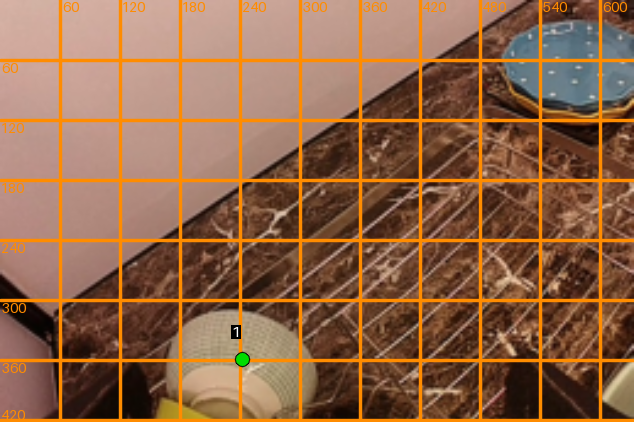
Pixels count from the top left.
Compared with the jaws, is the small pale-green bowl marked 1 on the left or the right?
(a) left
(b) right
a
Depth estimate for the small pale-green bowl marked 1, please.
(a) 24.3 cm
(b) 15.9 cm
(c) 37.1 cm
a
